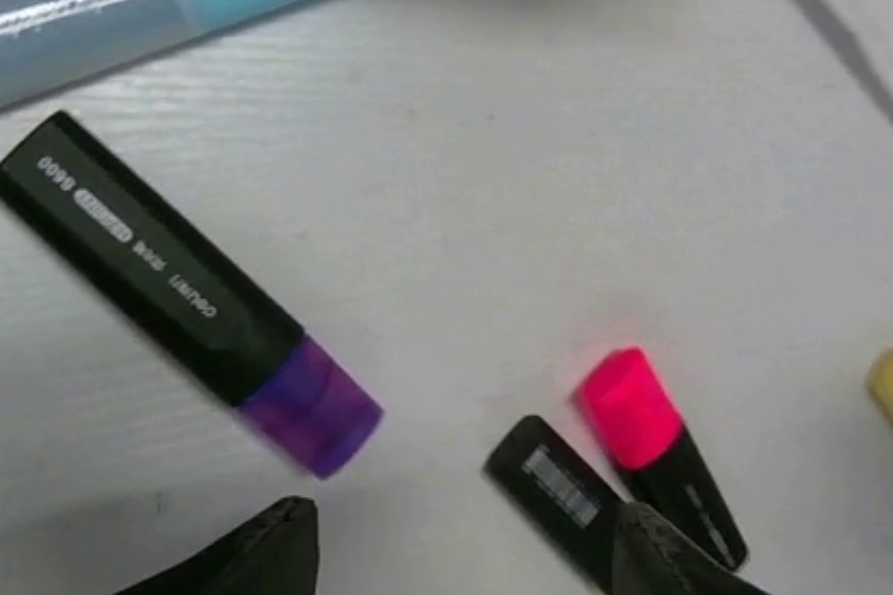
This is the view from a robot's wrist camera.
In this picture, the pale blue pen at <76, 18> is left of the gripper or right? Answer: Going by the photo, left.
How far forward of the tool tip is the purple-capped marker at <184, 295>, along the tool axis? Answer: Close to 6.6 cm.
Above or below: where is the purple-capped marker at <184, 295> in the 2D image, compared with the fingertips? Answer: The purple-capped marker at <184, 295> appears above the fingertips in the 2D image.
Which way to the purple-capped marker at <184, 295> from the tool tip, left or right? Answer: Hmm, left.
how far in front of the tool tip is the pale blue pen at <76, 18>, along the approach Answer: 9.3 cm.
